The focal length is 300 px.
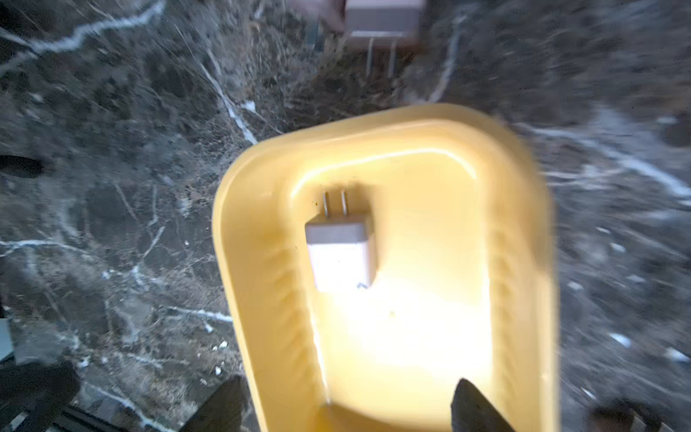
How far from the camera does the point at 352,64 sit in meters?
0.188

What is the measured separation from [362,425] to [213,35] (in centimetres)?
29.7

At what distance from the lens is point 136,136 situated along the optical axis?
249mm

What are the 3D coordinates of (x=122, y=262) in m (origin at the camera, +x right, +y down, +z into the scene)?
(-0.218, 0.042, 0.288)

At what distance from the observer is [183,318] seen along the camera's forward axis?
0.281m

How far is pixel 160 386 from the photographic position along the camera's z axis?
1.025 ft

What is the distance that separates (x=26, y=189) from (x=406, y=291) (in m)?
0.393

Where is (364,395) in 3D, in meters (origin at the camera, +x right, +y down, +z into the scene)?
(0.015, 0.134, 0.235)

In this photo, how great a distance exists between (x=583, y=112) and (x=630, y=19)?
0.137ft

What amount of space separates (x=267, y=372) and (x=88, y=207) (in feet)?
0.792

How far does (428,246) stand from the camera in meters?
0.195

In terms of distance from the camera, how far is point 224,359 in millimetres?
277

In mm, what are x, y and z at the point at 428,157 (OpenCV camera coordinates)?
(51, -33, 183)

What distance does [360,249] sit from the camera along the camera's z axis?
0.186 m

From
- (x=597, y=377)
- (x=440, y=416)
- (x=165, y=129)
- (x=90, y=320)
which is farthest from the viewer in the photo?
(x=90, y=320)

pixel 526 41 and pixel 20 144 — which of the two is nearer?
pixel 526 41

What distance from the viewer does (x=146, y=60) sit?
0.757 ft

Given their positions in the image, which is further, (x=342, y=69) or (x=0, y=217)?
(x=0, y=217)

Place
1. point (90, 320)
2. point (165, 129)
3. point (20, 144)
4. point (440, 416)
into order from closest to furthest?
1. point (440, 416)
2. point (165, 129)
3. point (20, 144)
4. point (90, 320)

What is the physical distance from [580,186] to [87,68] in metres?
0.371

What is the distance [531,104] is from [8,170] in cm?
42.6

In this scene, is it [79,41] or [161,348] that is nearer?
[79,41]

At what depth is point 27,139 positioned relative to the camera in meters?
0.288
